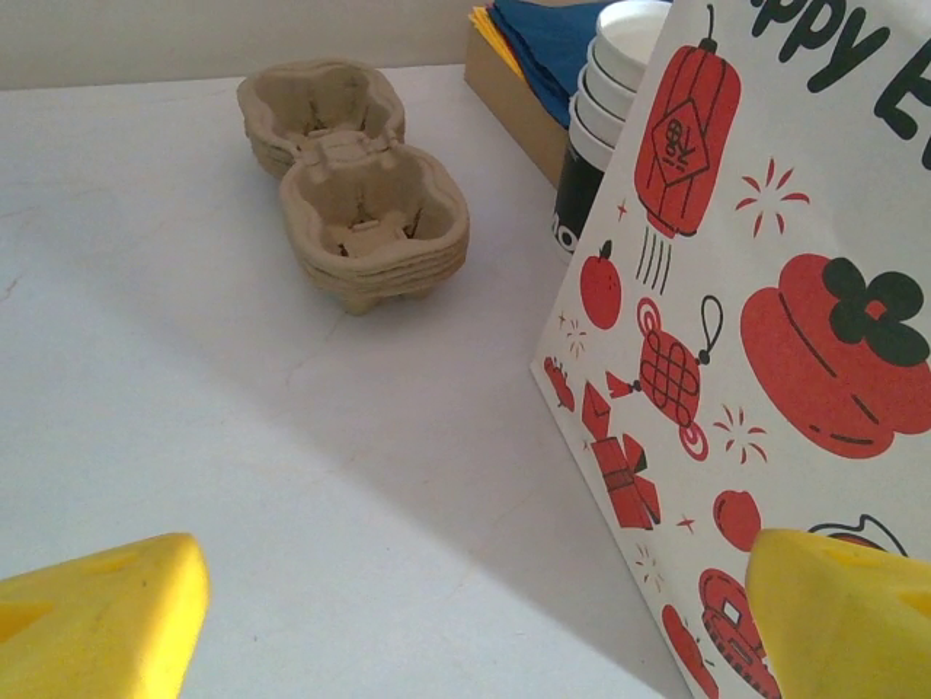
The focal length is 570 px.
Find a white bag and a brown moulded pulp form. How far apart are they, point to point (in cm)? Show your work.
White bag: pixel (732, 372), depth ~ 19.8 cm
Brown moulded pulp form: pixel (293, 102), depth ~ 42.1 cm
Offset across the image ~ 29.1 cm
Depth offset = 42.1 - 19.8 = 22.3 cm
Distance = sqrt(offset across the image**2 + depth offset**2) = sqrt(29.1**2 + 22.3**2) = 36.7 cm
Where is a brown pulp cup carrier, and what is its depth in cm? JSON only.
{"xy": [376, 214], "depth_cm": 39.0}
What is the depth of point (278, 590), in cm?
27.6
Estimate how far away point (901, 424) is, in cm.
15.0
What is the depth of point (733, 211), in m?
0.184
